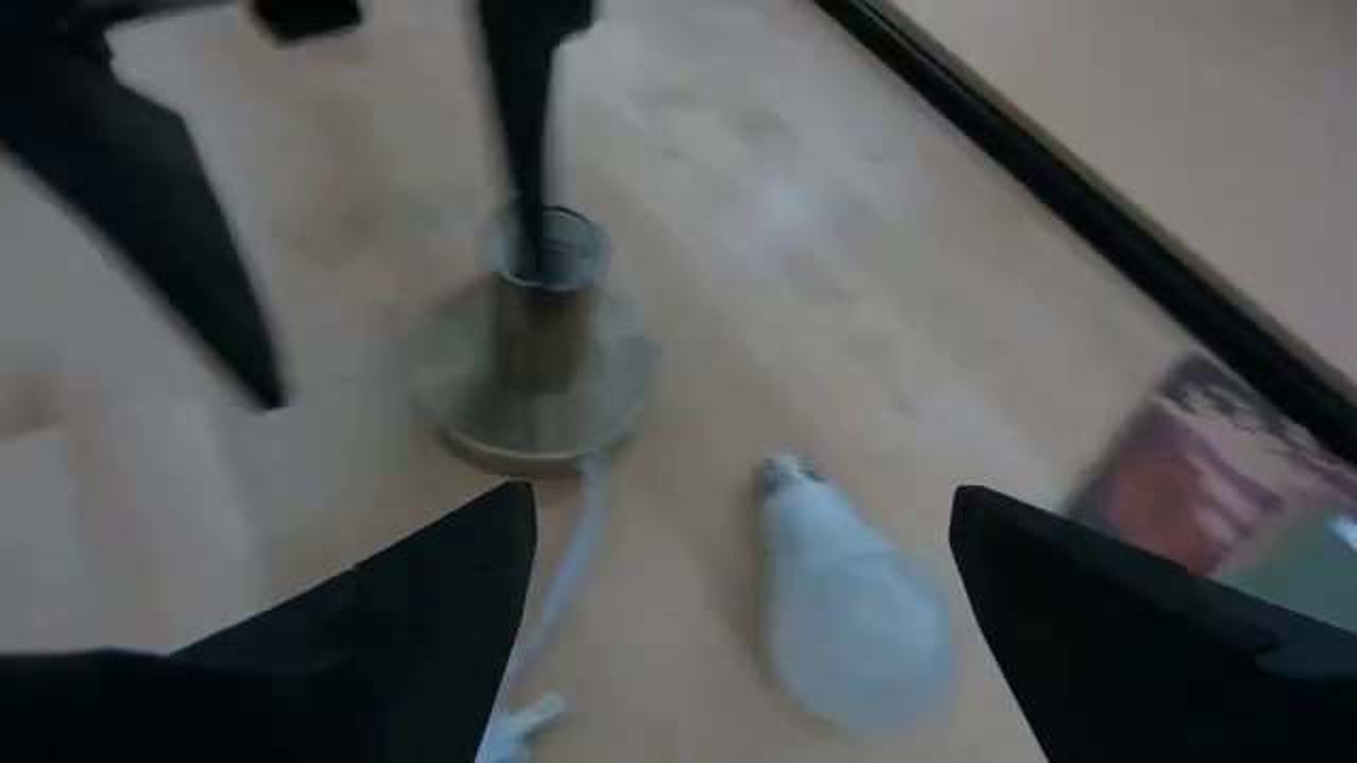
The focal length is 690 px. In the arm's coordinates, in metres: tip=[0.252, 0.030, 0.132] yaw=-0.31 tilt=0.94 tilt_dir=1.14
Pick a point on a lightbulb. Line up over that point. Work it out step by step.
Lightbulb: at (849, 605)
Spot straight below the gripper: (640, 674)
Gap right in the image ≈ 0.078 m
Gap up in the image ≈ 0.028 m
Image right, in the arm's axes = (cos(yaw), sin(yaw)) = (cos(-0.31), sin(-0.31)) = (0.952, -0.305)
Image up, in the arm's axes = (-sin(yaw), cos(yaw)) = (0.305, 0.952)
Move = gap right × image right + gap up × image up = 0.078 × (0.952, -0.305) + 0.028 × (0.305, 0.952) = (0.083, 0.003) m
Target = tip + move = (0.252, 0.030) + (0.083, 0.003) = (0.335, 0.033) m
Length of the move = √(0.083² + 0.003²) = 0.083 m
Already lined up (within 0.02 m)? 0.083 ≥ 0.02, so no
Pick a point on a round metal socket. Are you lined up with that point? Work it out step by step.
Round metal socket: at (533, 369)
Spot straight below the gripper: (640, 674)
Gap right in the image ≈ -0.047 m
Gap up in the image ≈ 0.102 m
Image right, in the arm's axes = (cos(yaw), sin(yaw)) = (cos(-0.31), sin(-0.31)) = (0.952, -0.305)
Image up, in the arm's axes = (-sin(yaw), cos(yaw)) = (0.305, 0.952)
Move = gap right × image right + gap up × image up = -0.047 × (0.952, -0.305) + 0.102 × (0.305, 0.952) = (-0.014, 0.111) m
Target = tip + move = (0.252, 0.030) + (-0.014, 0.111) = (0.238, 0.141) m
Length of the move = √((-0.014)² + 0.111²) = 0.112 m
Lined up (within 0.02 m)? 0.112 ≥ 0.02, so no
